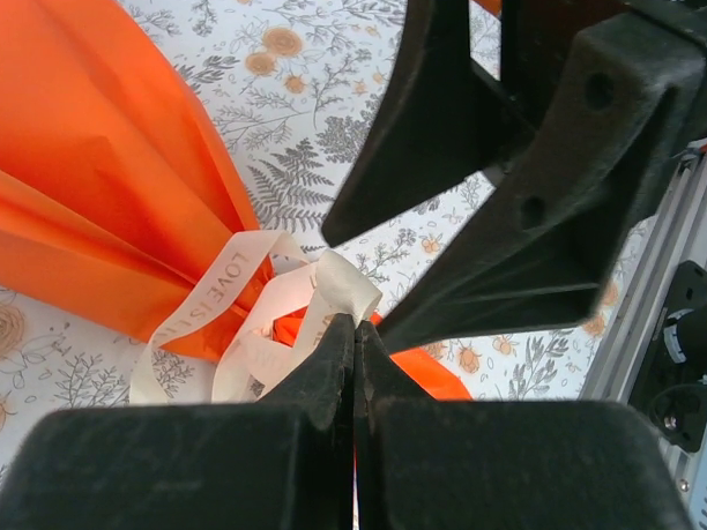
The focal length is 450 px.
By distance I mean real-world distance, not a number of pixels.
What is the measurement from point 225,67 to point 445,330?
37.3 cm

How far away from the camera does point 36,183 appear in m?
0.259

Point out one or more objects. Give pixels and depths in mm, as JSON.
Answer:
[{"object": "loose ribbon", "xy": [225, 281], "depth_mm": 276}]

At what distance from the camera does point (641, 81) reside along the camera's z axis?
0.272ft

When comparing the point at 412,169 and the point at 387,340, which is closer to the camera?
the point at 387,340

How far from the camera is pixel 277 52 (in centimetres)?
45.4

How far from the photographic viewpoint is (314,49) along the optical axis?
469 millimetres

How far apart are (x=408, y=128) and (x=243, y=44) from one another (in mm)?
346

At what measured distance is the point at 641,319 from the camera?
44.5 cm

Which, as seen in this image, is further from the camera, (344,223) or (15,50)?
(15,50)

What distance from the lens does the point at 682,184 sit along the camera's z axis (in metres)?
0.551

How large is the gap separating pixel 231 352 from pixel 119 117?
0.158 m

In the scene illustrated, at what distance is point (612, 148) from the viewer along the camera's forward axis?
9.3 centimetres

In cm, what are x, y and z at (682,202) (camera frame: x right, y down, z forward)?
(39.0, -7.4, 53.5)

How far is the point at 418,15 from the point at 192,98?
0.742 ft

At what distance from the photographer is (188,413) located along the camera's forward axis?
34 millimetres

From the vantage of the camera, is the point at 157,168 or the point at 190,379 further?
the point at 190,379

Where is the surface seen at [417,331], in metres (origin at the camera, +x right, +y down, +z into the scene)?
(0.022, 0.023, 0.155)
